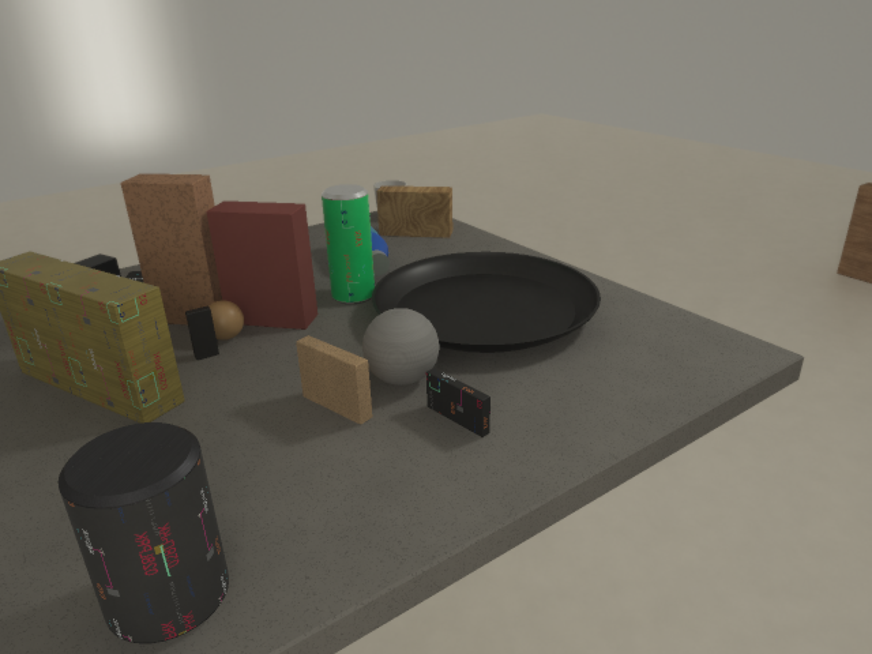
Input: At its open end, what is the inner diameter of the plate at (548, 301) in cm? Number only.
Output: 25.0
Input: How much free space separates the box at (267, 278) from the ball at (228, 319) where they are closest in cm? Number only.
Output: 1.0
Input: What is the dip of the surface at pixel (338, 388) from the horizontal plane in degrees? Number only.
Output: 90
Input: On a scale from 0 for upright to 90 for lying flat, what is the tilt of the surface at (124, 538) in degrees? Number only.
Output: 0
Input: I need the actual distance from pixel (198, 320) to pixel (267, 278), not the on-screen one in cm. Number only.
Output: 9.0
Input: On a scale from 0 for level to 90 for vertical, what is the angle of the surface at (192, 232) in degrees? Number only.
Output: 90
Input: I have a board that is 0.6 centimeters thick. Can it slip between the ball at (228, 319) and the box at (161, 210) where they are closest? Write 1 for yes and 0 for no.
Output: 1
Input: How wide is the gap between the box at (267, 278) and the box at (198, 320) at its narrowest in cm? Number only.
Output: 6.2
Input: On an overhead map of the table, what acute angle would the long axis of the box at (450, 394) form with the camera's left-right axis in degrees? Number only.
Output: 46
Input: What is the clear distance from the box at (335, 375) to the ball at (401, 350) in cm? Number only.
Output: 2.8
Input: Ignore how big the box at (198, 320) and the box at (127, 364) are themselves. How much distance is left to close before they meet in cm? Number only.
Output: 5.9
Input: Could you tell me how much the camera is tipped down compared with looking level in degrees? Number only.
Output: 27
